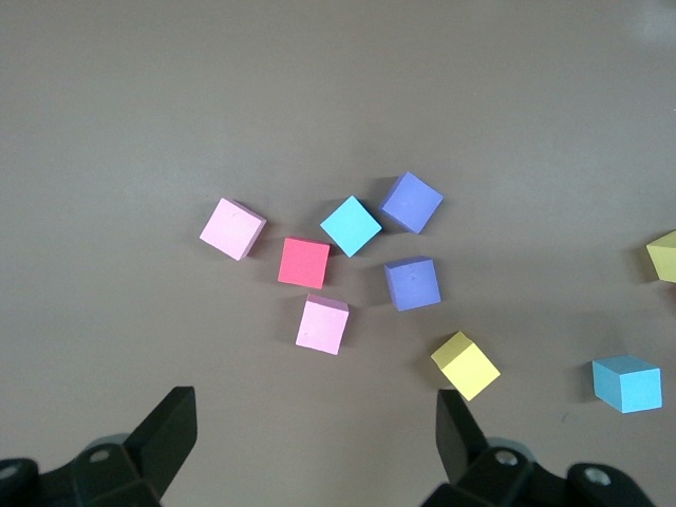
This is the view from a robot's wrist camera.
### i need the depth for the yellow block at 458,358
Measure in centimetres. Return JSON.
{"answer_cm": 57.1}

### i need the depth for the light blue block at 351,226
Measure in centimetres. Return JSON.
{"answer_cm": 54.9}

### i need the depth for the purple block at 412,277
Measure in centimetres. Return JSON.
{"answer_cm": 56.0}

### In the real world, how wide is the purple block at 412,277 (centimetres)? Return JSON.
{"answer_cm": 6.7}

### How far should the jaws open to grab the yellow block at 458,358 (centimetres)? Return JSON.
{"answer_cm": 8.1}

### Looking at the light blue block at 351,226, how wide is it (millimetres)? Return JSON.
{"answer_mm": 58}

